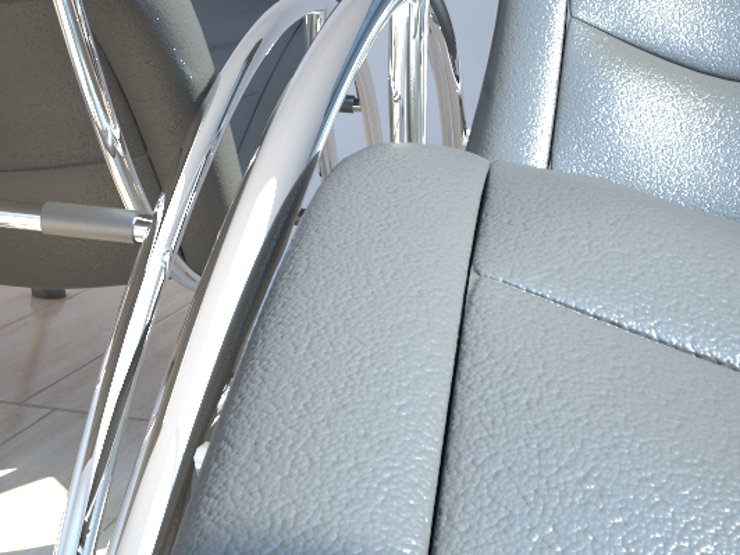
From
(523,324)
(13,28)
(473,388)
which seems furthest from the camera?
(13,28)

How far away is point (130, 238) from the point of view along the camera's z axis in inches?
44.4

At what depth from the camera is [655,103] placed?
1.31 metres

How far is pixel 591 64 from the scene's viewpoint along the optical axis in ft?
4.34

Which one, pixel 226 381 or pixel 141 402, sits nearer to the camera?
pixel 226 381

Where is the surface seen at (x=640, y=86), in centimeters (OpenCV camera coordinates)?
(29, -21, 132)

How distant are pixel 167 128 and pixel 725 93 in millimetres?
603

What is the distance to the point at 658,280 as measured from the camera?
494 millimetres

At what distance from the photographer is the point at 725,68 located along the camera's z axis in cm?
136

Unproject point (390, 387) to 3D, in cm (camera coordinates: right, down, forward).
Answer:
(1, 4, 40)

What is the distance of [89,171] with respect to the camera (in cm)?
139

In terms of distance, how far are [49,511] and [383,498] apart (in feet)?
4.20

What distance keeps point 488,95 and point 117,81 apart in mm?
388

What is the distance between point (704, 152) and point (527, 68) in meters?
0.21

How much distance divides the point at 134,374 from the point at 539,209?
59 centimetres

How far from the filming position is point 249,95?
1891 mm

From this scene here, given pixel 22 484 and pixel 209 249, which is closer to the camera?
pixel 209 249

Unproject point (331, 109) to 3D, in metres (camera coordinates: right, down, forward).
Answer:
(-0.02, -0.09, 0.68)

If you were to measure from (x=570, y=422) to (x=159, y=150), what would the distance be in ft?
3.31

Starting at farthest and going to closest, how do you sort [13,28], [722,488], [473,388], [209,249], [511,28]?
[209,249], [511,28], [13,28], [473,388], [722,488]

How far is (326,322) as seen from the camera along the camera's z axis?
0.44 metres

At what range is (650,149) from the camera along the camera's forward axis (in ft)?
4.23
